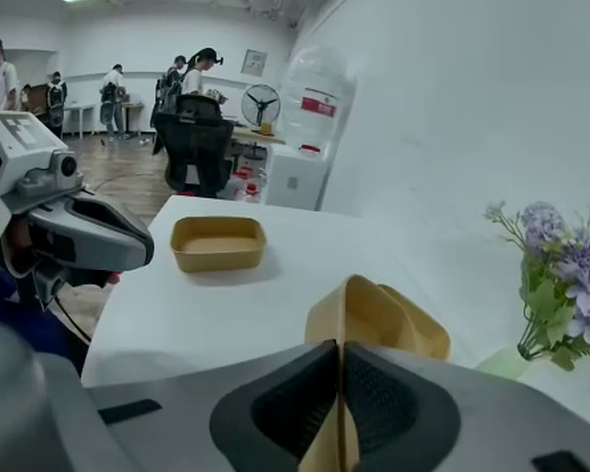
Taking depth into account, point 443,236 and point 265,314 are 40.7 centimetres apart.
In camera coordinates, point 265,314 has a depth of 30.7 centimetres.
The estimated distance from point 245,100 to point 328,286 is 478.5 centimetres.
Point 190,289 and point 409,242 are 50.7 centimetres apart.
